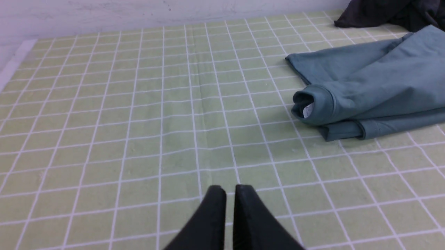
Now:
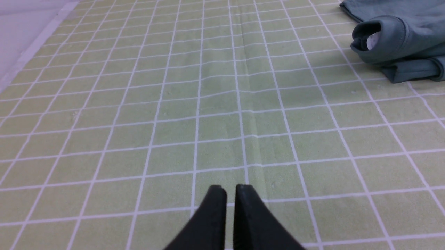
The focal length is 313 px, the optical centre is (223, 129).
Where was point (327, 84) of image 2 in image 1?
[273, 141]
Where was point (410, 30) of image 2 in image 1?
[337, 103]
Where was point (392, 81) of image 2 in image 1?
[325, 139]
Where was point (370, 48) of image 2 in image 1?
[305, 117]
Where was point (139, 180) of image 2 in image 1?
[107, 244]
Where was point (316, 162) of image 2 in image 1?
hidden
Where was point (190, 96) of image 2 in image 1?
[153, 153]
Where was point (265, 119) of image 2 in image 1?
[220, 177]
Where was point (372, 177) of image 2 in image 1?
[307, 234]
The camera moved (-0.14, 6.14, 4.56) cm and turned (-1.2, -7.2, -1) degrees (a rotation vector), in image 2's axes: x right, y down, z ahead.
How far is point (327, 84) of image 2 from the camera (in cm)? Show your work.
Match in image 1: (273, 141)
Lens distortion: small
Without the rotation = (273, 141) rotated by (1.2, 7.2, 1) degrees = (314, 136)
Shift in y = 136 − 84 = 52 px
Pixels from centre = 136 − 129 = 7 px
Depth = (focal length × move down − pixels from centre × move ahead) ÷ shift = (313 × 6.14 − 7 × 4.56) ÷ 52 = (1921.82 − 31.92) ÷ 52 = 1889.9 ÷ 52 = 36.3 cm
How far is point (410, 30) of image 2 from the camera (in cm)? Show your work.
Match in image 1: (337, 103)
Lens distortion: small
Without the rotation = (337, 103) rotated by (1.2, 7.2, 1) degrees = (385, 97)
Shift in y = 97 − 30 = 67 px
Pixels from centre = 97 − 129 = -32 px
Depth = (focal length × move down − pixels from centre × move ahead) ÷ shift = (313 × 6.14 − (-32) × 4.56) ÷ 67 = (1921.82 − (-145.92)) ÷ 67 = 2067.74 ÷ 67 = 30.9 cm
